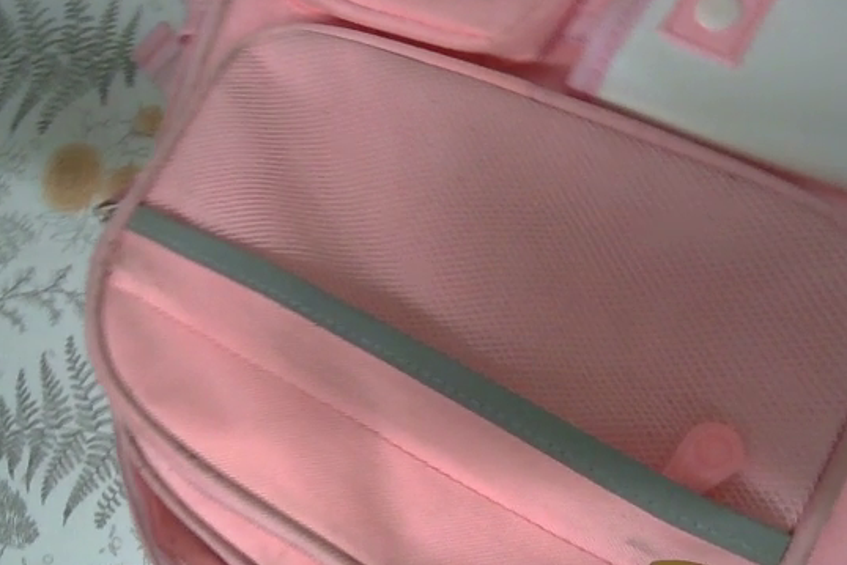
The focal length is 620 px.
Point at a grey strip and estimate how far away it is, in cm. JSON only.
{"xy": [704, 518], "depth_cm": 14.7}
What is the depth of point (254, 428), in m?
0.171
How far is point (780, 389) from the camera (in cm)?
15.4
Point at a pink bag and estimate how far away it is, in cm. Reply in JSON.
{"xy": [480, 324], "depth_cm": 17.2}
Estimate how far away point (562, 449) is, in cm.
15.6
